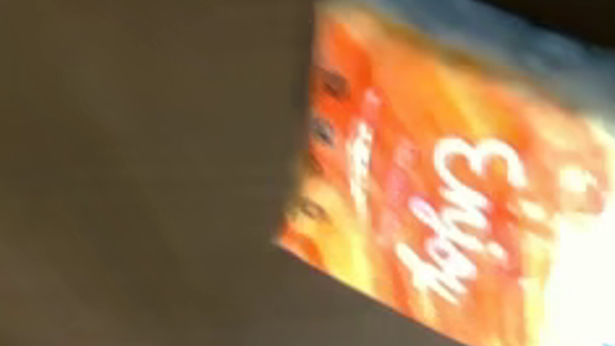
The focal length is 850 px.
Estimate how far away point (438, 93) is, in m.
0.12
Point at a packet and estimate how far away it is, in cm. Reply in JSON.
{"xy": [545, 195], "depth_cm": 11.3}
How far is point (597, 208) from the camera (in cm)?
10.9
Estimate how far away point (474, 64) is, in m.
0.12
